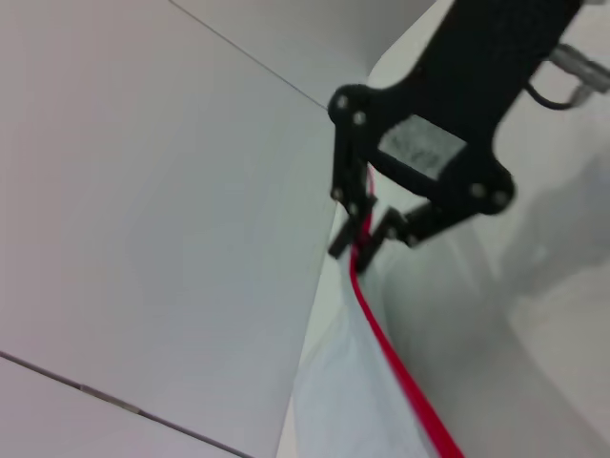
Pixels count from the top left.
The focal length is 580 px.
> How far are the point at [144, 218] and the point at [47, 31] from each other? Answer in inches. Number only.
8.2
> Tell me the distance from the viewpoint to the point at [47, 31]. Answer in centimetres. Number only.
56.0
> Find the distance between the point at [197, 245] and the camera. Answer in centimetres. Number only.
55.1
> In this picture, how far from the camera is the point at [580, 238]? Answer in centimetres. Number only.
31.4
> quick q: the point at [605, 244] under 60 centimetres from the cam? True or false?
true
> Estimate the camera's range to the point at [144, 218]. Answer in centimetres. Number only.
53.0
